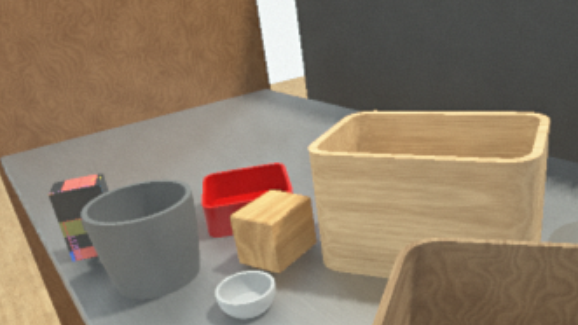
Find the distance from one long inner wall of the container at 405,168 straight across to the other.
around 11 cm
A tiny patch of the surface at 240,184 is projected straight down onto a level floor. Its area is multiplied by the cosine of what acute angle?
around 89°
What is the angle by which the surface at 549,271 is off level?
around 90°
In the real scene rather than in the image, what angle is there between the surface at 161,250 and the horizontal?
around 84°
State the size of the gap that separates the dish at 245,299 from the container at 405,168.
around 6 cm
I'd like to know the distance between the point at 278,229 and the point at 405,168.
around 14 cm
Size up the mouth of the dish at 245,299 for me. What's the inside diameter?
around 5 cm
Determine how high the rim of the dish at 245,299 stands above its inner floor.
around 2 cm
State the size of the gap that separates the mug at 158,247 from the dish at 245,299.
around 5 cm
